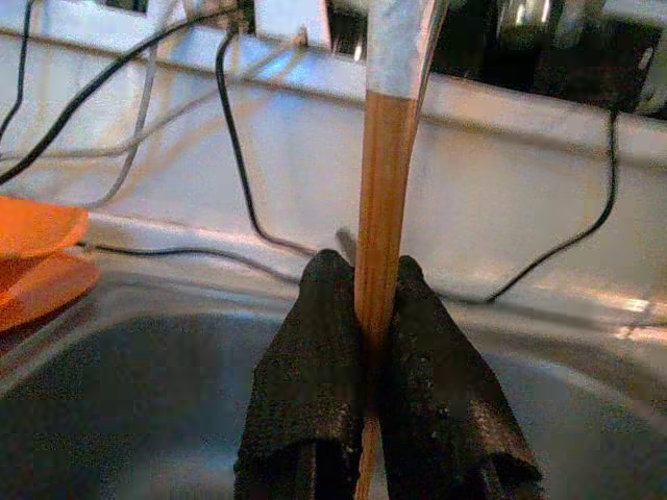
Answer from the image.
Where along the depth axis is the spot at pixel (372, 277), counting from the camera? 7.2 cm.
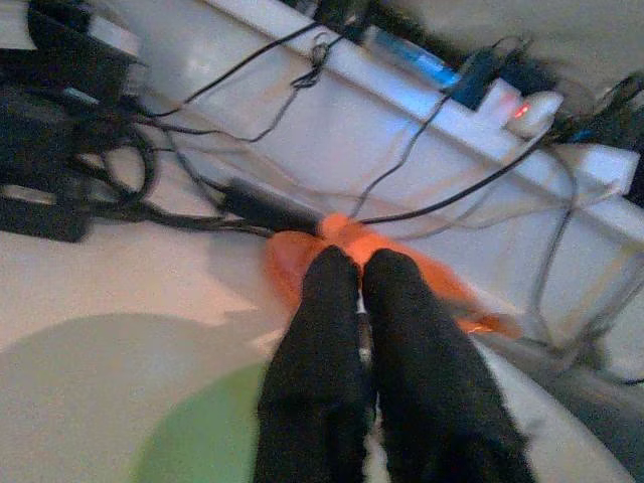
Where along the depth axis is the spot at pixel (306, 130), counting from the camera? 51.6 cm.
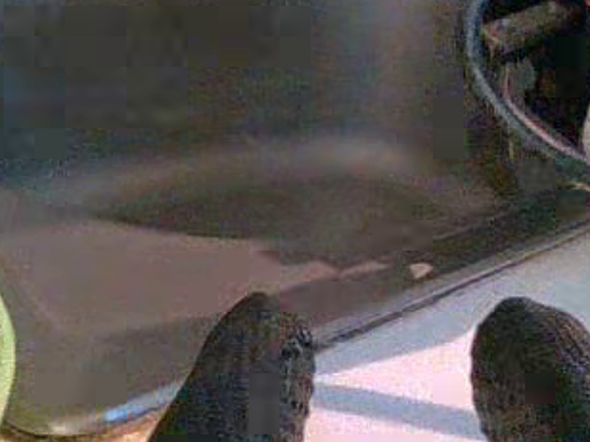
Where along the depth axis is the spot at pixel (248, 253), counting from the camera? 22.2 cm.
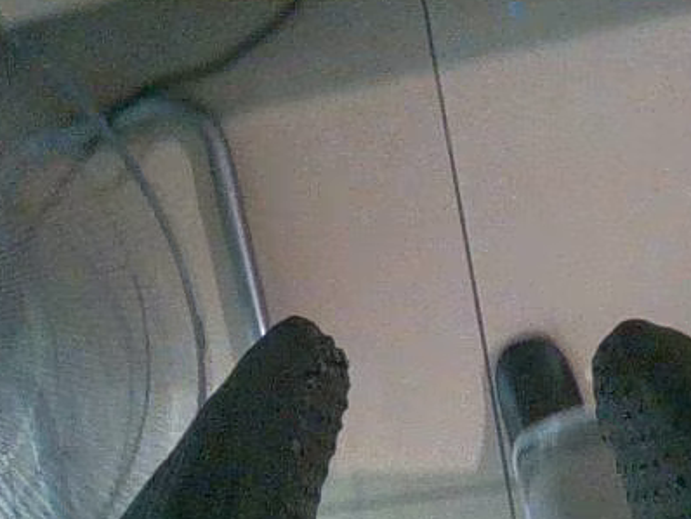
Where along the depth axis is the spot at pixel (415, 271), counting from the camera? 64.1 cm.
